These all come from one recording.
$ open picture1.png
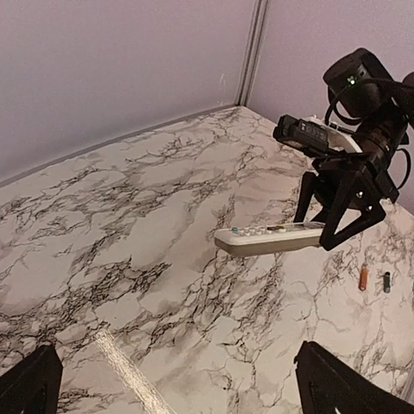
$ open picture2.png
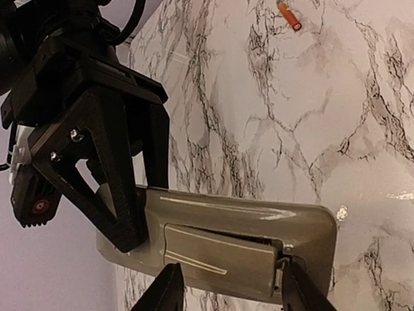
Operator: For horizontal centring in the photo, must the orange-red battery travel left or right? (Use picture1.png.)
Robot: Left
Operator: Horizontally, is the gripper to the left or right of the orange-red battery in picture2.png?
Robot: Left
